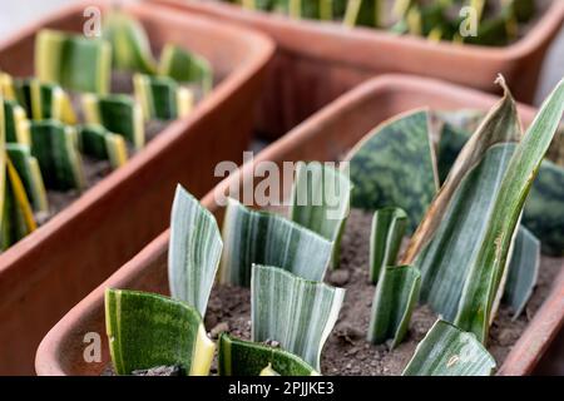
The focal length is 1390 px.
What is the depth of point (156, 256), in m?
0.85
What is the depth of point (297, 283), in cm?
77.9
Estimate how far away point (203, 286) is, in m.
0.82
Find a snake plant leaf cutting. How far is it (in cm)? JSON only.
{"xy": [464, 211], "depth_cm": 85.4}
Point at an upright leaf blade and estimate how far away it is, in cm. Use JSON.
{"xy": [192, 251], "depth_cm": 82.3}
